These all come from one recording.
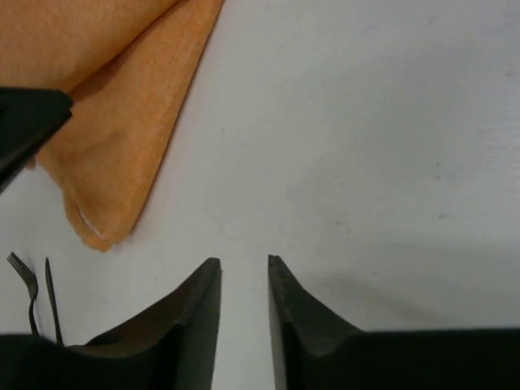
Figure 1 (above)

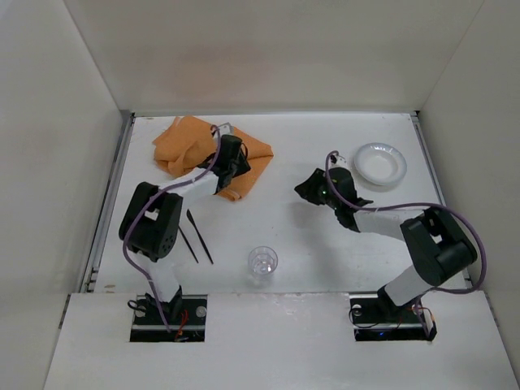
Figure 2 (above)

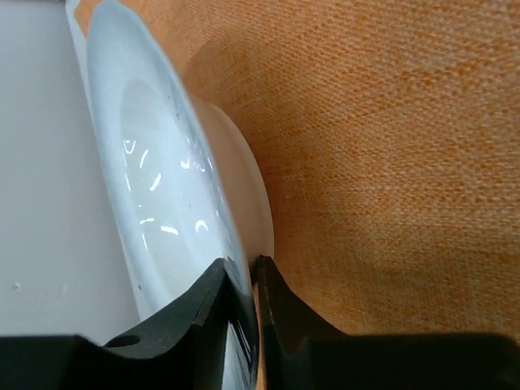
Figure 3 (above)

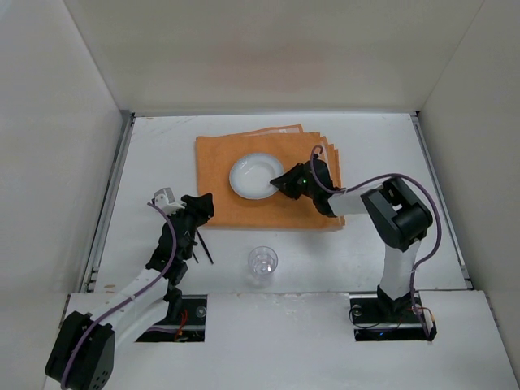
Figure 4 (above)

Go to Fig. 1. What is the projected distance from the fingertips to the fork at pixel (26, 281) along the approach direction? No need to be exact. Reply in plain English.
In the gripper's forward direction, the gap from the tips to the fork at pixel (26, 281) measures 154 millimeters.
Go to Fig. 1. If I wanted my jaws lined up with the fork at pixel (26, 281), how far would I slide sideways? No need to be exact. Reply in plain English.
With respect to the gripper tips, the lateral displacement of the fork at pixel (26, 281) is 270 millimeters to the left.
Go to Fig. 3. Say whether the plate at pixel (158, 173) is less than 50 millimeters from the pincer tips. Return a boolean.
False
